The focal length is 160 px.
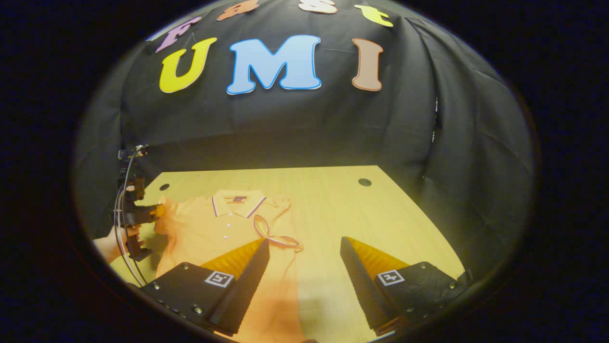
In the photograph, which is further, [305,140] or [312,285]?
[305,140]

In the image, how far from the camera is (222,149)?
56.9cm

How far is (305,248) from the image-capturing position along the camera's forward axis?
309mm

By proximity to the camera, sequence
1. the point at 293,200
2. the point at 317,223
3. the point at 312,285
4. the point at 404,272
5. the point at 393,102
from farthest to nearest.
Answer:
the point at 393,102, the point at 293,200, the point at 317,223, the point at 312,285, the point at 404,272

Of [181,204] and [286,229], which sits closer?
[286,229]

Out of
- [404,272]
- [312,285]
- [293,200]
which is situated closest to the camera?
[404,272]

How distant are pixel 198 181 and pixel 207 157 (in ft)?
0.41

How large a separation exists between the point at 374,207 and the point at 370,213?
0.04 m

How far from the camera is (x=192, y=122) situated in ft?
1.59

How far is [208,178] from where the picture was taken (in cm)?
55.1

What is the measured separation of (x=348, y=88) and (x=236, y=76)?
0.43 meters

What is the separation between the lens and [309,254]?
0.968 feet

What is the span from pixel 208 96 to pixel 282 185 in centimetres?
50.3

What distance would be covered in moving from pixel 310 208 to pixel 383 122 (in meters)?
0.51

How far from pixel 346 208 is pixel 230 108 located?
569mm

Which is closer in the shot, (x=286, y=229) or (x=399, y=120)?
(x=286, y=229)

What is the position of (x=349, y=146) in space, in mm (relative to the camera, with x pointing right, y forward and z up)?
(191, 628, 119)

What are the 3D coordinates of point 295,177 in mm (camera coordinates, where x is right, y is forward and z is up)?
(-34, 583, -27)

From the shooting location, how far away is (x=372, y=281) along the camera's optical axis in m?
0.06

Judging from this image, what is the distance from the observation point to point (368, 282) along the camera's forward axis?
6.4cm

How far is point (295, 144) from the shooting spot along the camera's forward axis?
0.60 m

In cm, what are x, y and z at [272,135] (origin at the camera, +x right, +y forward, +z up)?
(-12.5, 56.9, 15.6)

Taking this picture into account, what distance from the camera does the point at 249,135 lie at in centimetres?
55.6
